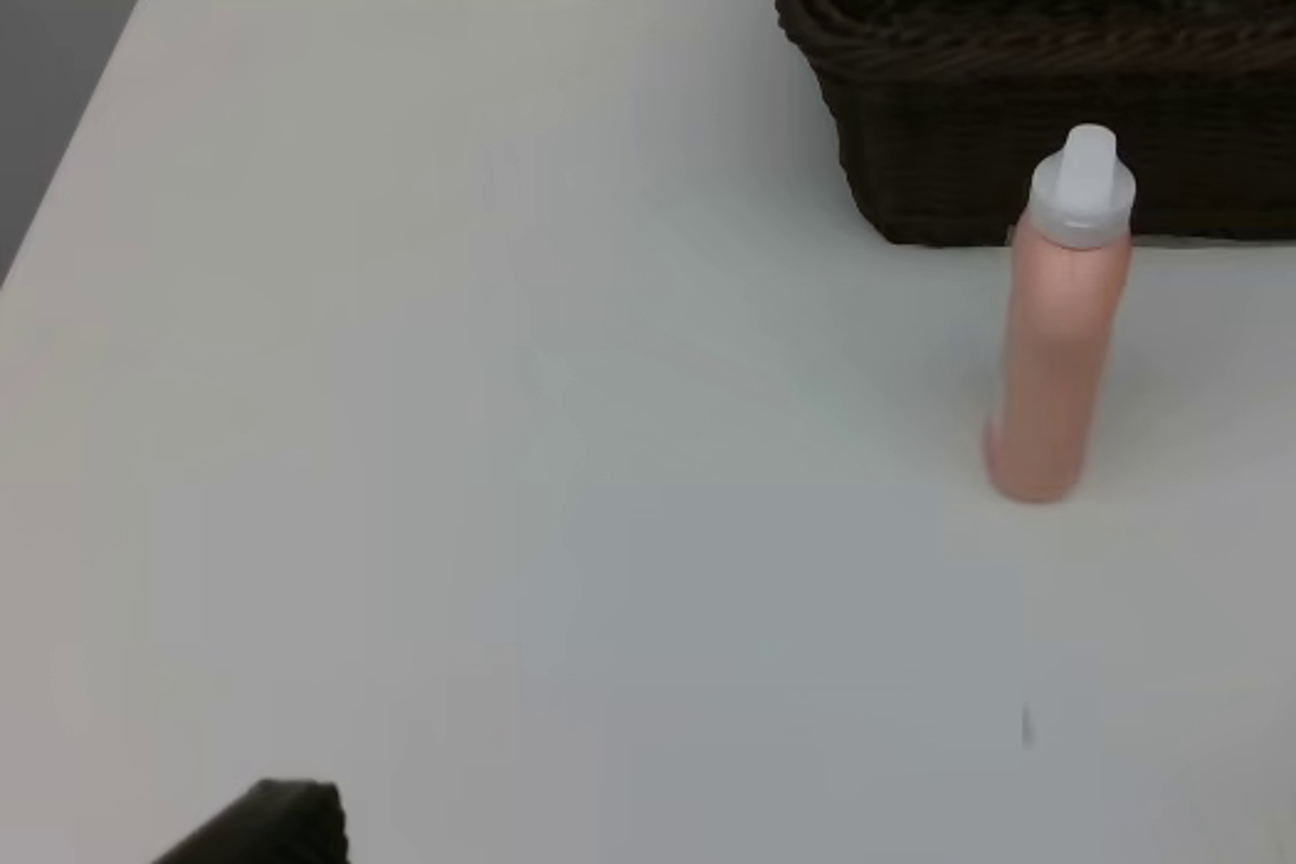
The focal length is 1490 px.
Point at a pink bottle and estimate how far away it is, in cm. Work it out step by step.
Position in the image: (1062, 324)
Edge pixels: (1009, 307), (1114, 320)
Apparent size = √((1114 − 1009)² + (320 − 307)²) = 106 px
Real size ≈ 2.9 cm
Distance = focal length × real size / apparent size = 1490 × 2.9 / 106 = 40.8 cm
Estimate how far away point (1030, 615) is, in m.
0.439
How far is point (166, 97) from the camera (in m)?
0.598
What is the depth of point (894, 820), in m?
0.396
